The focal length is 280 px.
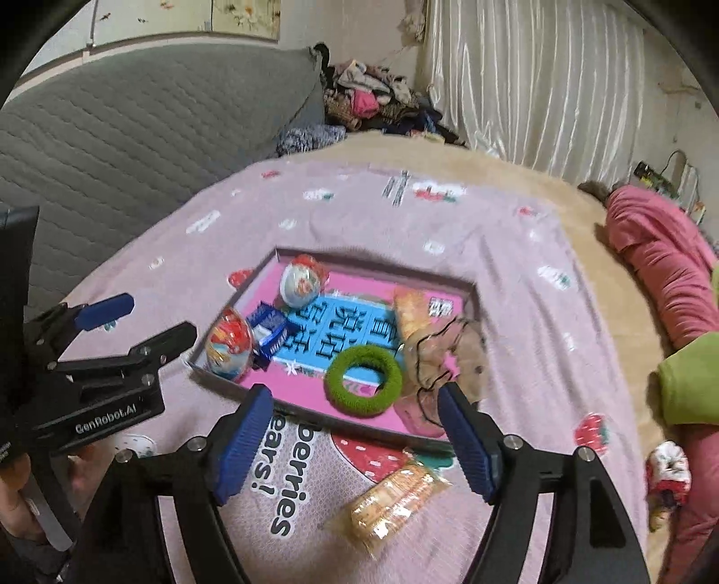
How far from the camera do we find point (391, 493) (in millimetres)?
183

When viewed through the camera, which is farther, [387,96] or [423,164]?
[387,96]

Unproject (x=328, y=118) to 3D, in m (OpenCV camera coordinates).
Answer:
(-0.177, -1.198, 1.377)

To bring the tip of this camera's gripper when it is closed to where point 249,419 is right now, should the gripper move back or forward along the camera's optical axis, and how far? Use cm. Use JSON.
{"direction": "back", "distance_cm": 4.0}

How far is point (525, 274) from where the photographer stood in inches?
16.12

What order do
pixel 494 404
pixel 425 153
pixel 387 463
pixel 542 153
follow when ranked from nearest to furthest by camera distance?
pixel 387 463
pixel 494 404
pixel 425 153
pixel 542 153

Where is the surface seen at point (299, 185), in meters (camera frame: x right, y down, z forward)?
(-0.148, -0.328, 0.643)

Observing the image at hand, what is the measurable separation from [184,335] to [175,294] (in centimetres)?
28.7

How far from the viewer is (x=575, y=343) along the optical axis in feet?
1.013

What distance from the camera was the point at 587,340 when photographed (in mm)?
311

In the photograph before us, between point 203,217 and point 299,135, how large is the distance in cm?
76.7

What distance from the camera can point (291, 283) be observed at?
337mm

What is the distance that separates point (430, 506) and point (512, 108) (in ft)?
8.571

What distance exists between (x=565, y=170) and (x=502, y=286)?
2546 millimetres

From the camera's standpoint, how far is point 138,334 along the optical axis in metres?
0.309

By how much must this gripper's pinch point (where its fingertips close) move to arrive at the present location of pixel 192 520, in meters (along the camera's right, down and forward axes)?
(-0.041, 0.013, -0.086)

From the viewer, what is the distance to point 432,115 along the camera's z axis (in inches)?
62.65

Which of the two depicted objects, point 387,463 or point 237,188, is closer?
point 387,463

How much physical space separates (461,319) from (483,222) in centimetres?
38.9

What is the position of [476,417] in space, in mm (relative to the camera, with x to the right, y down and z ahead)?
(42, 37, 86)

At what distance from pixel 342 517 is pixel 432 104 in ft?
8.334

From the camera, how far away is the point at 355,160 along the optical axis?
0.872 metres

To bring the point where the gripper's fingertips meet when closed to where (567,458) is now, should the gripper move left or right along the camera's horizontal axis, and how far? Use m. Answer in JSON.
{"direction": "right", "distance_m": 0.069}

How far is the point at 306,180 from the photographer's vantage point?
26.39 inches

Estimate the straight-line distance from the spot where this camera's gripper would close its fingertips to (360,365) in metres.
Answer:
0.173

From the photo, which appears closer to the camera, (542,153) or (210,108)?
(210,108)

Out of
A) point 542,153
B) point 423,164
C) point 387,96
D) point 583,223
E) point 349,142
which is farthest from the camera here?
point 542,153
